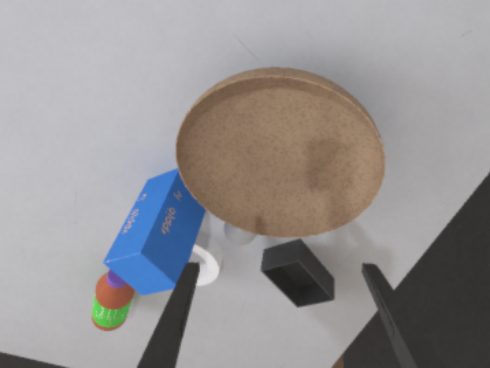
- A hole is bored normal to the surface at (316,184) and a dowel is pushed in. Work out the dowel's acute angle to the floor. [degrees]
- 60°
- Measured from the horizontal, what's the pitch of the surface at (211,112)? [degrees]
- 37°
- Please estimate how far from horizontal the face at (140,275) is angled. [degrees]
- 0°
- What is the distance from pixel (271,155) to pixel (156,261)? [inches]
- 6 in
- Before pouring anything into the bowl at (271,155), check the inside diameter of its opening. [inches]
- 7 in
